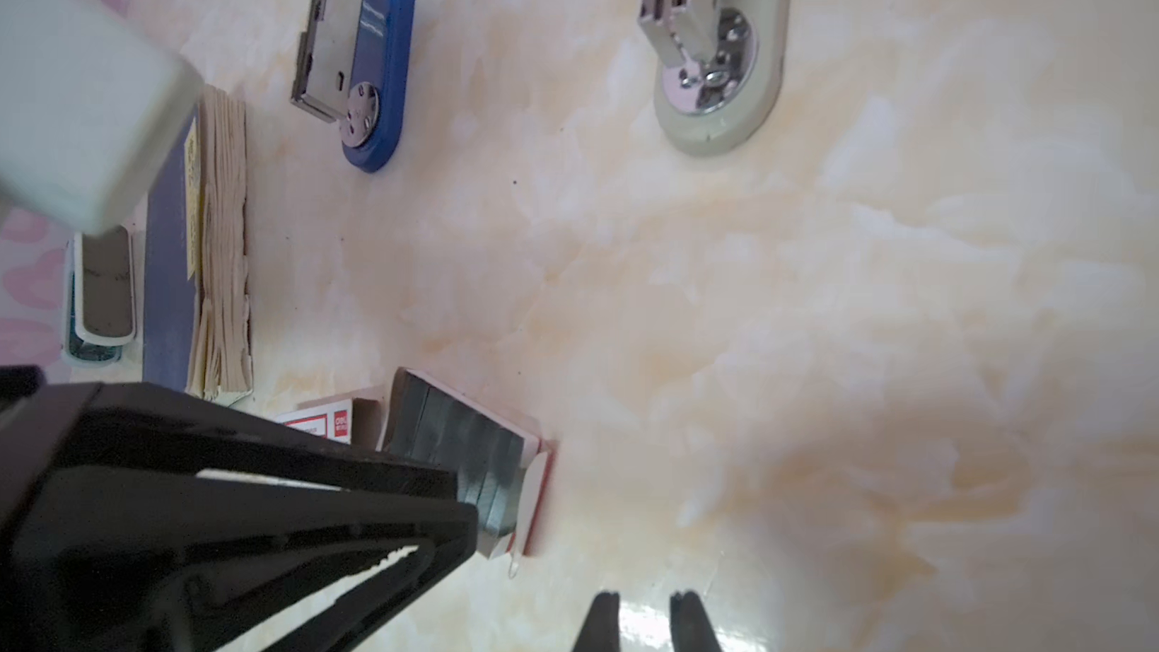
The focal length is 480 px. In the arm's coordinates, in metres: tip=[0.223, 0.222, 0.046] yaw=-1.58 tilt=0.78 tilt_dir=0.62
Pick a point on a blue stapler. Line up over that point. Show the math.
Blue stapler: pixel (368, 48)
Going straight down, the gripper lands at: (710, 566)
Gap right in the image ≈ -0.156 m
Gap up in the image ≈ 0.195 m
Image right, in the arm's axes = (cos(yaw), sin(yaw)) = (cos(-1.58), sin(-1.58)) = (-0.009, -1.000)
Image up, in the arm's axes = (-sin(yaw), cos(yaw)) = (1.000, -0.009)
Move = gap right * image right + gap up * image up = -0.156 * (-0.009, -1.000) + 0.195 * (1.000, -0.009) = (0.196, 0.154) m
Target = tip + move = (0.223, 0.222) + (0.196, 0.154) = (0.419, 0.376) m
Length of the move = sqrt(0.196^2 + 0.154^2) = 0.249 m
Lined up before the move (within 0.02 m)? 0.249 >= 0.02, so no
